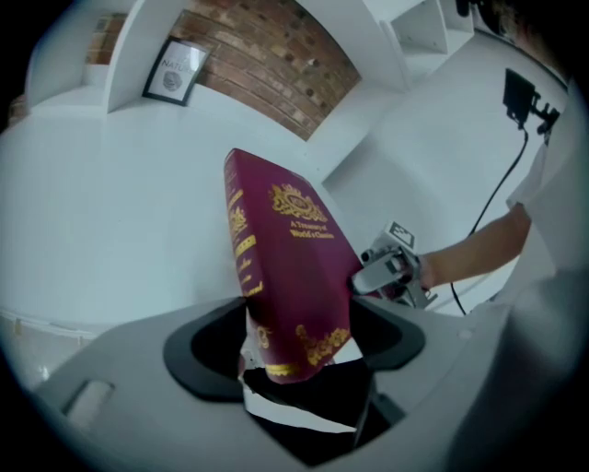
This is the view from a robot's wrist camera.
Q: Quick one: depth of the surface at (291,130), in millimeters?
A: Roughly 608 mm.
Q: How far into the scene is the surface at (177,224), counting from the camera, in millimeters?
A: Around 125 mm.
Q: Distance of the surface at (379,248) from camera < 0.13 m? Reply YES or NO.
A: NO
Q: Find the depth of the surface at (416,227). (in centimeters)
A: Its depth is about 55.4 cm.
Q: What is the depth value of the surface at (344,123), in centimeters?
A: 48.8 cm from the camera.
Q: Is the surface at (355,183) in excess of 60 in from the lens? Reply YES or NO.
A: NO
